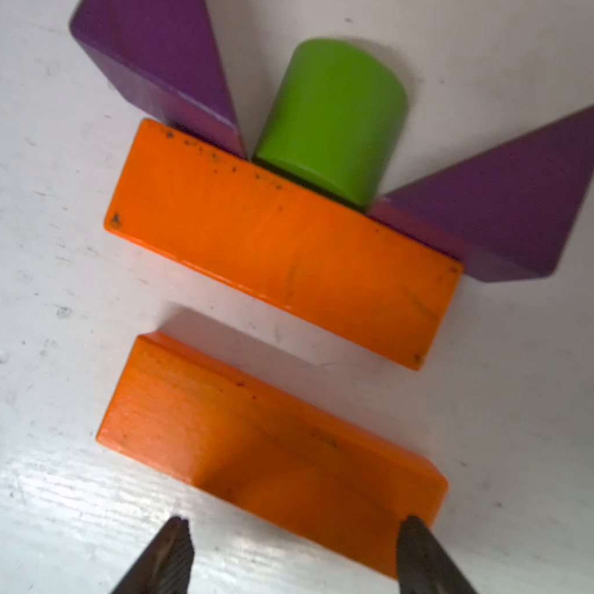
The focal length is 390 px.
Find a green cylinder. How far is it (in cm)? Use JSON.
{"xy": [334, 115], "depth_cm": 9.6}
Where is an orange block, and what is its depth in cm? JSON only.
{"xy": [283, 243], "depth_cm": 9.8}
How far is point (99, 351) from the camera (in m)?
0.11
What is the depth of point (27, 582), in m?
0.12
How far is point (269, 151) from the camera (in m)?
0.10
